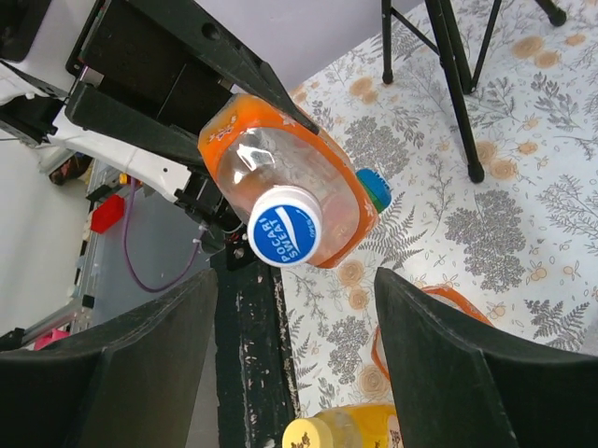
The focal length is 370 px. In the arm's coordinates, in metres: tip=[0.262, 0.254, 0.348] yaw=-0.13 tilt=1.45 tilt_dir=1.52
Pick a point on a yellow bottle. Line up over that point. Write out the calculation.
Yellow bottle: pixel (362, 425)
Where the gripper would land: (295, 275)
Offset right in the image ≈ -0.047 m (as if seen from straight overhead; perspective puts the point's pixel right of the landing spot)
Offset up in the image ≈ -0.043 m
Image right, in the arm's axes = (cos(yaw), sin(yaw)) = (cos(-0.13), sin(-0.13)) = (0.992, -0.130)
Image up, in the arm's axes = (-sin(yaw), cos(yaw)) = (0.130, 0.992)
Move = offset right × image right + offset up × image up = -0.047 × (0.992, -0.130) + (-0.043) × (0.130, 0.992) = (-0.052, -0.037) m
Goal = tip + move = (0.262, 0.254) + (-0.052, -0.037) = (0.210, 0.217) m
Length of the move = √((-0.052)² + (-0.037)²) = 0.064 m
Lined up before moving (within 0.02 m)? 0.064 ≥ 0.02, so no
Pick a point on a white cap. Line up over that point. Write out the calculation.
White cap: pixel (285, 219)
Where the gripper would land: (295, 275)
Offset right in the image ≈ 0.006 m (as if seen from straight overhead; perspective puts the point's pixel left of the landing spot)
Offset up in the image ≈ 0.015 m
Image right, in the arm's axes = (cos(yaw), sin(yaw)) = (cos(-0.13), sin(-0.13)) = (0.992, -0.130)
Image up, in the arm's axes = (-sin(yaw), cos(yaw)) = (0.130, 0.992)
Move = offset right × image right + offset up × image up = 0.006 × (0.992, -0.130) + 0.015 × (0.130, 0.992) = (0.008, 0.014) m
Goal = tip + move = (0.262, 0.254) + (0.008, 0.014) = (0.270, 0.268) m
Length of the move = √(0.008² + 0.014²) = 0.016 m
Lined up before moving (within 0.02 m)? 0.016 < 0.02, so yes
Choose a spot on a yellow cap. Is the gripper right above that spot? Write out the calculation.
Yellow cap: pixel (304, 433)
Where the gripper would land: (295, 275)
Offset right in the image ≈ -0.065 m (as if seen from straight overhead; perspective puts the point's pixel right of the landing spot)
Offset up in the image ≈ -0.050 m
Image right, in the arm's axes = (cos(yaw), sin(yaw)) = (cos(-0.13), sin(-0.13)) = (0.992, -0.130)
Image up, in the arm's axes = (-sin(yaw), cos(yaw)) = (0.130, 0.992)
Move = offset right × image right + offset up × image up = -0.065 × (0.992, -0.130) + (-0.050) × (0.130, 0.992) = (-0.071, -0.041) m
Goal = tip + move = (0.262, 0.254) + (-0.071, -0.041) = (0.191, 0.213) m
Length of the move = √((-0.071)² + (-0.041)²) = 0.082 m
Lined up (within 0.02 m)? 0.082 ≥ 0.02, so no
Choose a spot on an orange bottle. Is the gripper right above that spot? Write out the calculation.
Orange bottle: pixel (256, 158)
Where the gripper would land: (295, 275)
Offset right in the image ≈ -0.016 m
Offset up in the image ≈ 0.061 m
Image right, in the arm's axes = (cos(yaw), sin(yaw)) = (cos(-0.13), sin(-0.13)) = (0.992, -0.130)
Image up, in the arm's axes = (-sin(yaw), cos(yaw)) = (0.130, 0.992)
Move = offset right × image right + offset up × image up = -0.016 × (0.992, -0.130) + 0.061 × (0.130, 0.992) = (-0.008, 0.063) m
Goal = tip + move = (0.262, 0.254) + (-0.008, 0.063) = (0.254, 0.317) m
Length of the move = √((-0.008)² + 0.063²) = 0.064 m
Lined up (within 0.02 m)? 0.064 ≥ 0.02, so no
